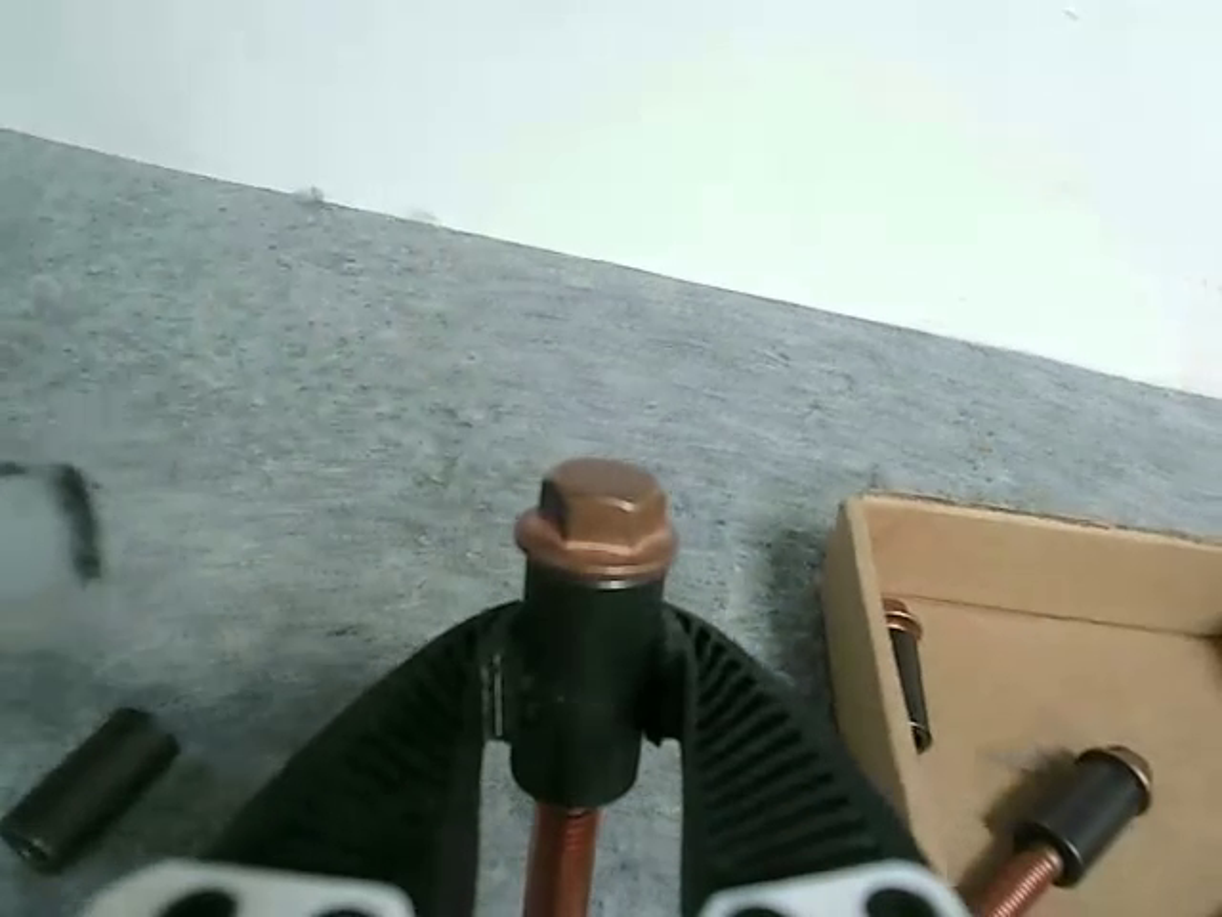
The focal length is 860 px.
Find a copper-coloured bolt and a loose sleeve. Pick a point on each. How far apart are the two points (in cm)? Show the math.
Copper-coloured bolt: at (596, 518), depth ≈ 11.0 cm
Loose sleeve: at (86, 788), depth ≈ 18.6 cm
Gap in the image plane ≈ 13.0 cm
Depth gap = 18.6 - 11.0 = 7.6 cm
Distance = sqrt(gap in the image plane^2 + depth gap^2) = sqrt(13.0^2 + 7.6^2) = 15.1 cm
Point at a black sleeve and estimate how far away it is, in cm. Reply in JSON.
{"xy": [577, 698], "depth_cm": 11.4}
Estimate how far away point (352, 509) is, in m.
0.282
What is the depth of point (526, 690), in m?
0.117
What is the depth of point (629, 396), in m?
0.356
